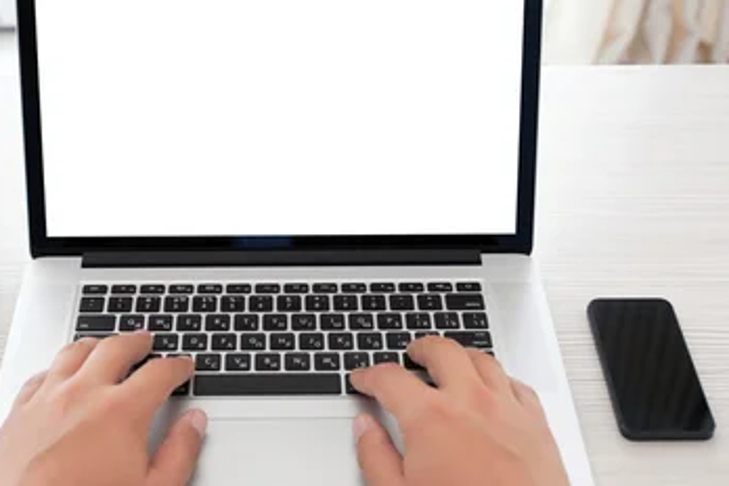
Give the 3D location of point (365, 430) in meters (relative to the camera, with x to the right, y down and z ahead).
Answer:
(0.00, 0.13, 0.73)

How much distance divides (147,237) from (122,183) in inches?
1.9

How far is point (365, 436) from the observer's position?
720 mm

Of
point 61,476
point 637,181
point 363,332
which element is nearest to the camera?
point 61,476

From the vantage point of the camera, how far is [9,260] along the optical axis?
89 cm

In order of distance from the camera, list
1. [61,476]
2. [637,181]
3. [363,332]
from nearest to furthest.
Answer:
[61,476]
[363,332]
[637,181]

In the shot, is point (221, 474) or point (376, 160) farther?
point (376, 160)

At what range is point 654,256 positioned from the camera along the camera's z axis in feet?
3.08

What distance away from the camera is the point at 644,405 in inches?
31.2

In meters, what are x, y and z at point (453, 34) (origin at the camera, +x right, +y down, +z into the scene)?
(0.07, -0.16, 0.84)

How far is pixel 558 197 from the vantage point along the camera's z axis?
3.28ft

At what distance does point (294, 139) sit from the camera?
85 cm

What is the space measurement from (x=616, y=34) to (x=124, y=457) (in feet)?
5.40

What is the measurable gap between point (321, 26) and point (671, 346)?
366 mm

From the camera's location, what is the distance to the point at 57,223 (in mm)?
852

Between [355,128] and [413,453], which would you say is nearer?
[413,453]

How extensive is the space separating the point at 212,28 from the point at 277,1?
0.05 m

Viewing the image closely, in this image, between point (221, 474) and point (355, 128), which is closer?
point (221, 474)

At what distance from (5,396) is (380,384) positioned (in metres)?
0.27

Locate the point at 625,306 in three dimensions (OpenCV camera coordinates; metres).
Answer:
(0.21, 0.05, 0.88)

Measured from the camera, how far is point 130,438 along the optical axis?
2.27 feet

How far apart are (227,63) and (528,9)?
0.24 metres

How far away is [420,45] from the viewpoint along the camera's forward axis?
84 centimetres
